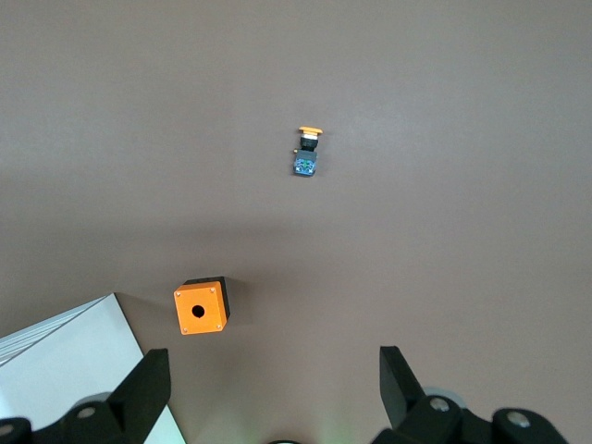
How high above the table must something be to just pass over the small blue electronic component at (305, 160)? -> 1.1 inches
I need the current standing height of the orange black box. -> 2.4 inches
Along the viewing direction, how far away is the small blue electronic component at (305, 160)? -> 23.0 inches
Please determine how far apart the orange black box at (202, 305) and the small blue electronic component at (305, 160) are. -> 11.6 inches
